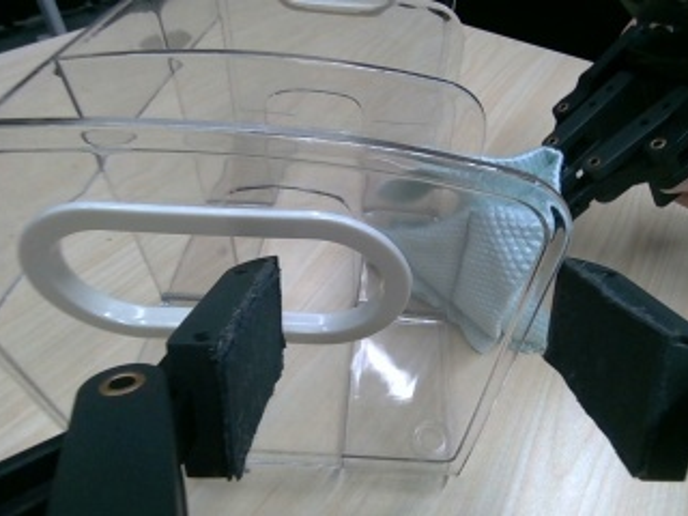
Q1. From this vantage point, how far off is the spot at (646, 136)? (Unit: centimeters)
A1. 16.6 centimetres.

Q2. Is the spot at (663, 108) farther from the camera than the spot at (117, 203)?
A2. Yes.

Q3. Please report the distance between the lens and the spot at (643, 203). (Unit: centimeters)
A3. 30.9 centimetres.

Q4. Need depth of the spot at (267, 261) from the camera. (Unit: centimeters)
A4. 9.3 centimetres.

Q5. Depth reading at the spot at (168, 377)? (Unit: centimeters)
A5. 6.9 centimetres.

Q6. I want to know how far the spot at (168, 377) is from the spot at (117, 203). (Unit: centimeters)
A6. 5.2 centimetres.

